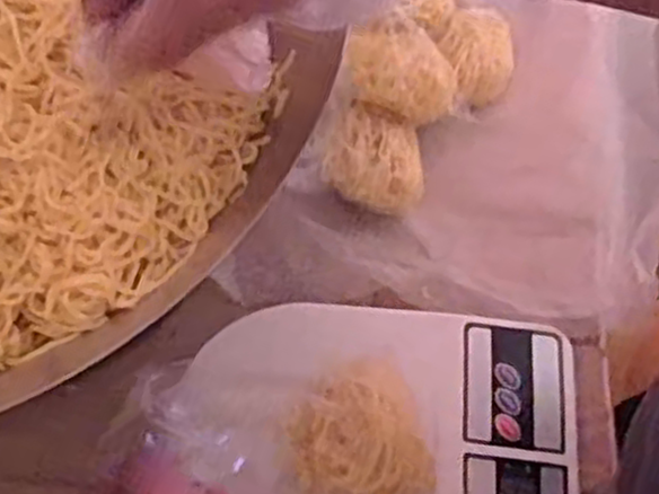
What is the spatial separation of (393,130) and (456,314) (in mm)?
121

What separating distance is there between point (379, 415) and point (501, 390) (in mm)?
94

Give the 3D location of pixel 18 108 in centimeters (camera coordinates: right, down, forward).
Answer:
(-12.5, -5.6, 33.1)

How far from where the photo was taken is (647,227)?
53.1 centimetres

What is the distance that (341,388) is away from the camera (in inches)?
16.46

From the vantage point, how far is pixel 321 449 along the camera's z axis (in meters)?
0.408

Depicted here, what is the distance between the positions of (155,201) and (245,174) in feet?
0.133

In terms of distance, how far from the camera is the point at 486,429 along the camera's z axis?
1.519ft

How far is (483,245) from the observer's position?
20.77 inches

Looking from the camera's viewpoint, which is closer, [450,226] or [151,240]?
[151,240]

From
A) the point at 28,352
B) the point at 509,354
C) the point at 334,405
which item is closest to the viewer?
the point at 28,352

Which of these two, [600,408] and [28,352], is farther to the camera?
[600,408]

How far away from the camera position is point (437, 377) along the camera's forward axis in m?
0.472

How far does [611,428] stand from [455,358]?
0.102m

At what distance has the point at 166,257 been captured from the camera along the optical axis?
338mm

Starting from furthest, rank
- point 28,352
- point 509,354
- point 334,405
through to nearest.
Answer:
point 509,354 > point 334,405 > point 28,352

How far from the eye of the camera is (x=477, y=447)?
1.502 ft

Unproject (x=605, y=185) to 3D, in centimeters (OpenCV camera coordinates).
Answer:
(17.5, -3.9, 55.0)

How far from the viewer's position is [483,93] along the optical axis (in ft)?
1.842

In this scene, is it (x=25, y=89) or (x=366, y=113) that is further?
(x=366, y=113)

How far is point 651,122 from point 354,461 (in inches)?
12.13

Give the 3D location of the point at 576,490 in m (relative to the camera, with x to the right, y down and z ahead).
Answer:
(0.132, 0.131, 0.462)

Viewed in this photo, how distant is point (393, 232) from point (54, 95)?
0.826ft
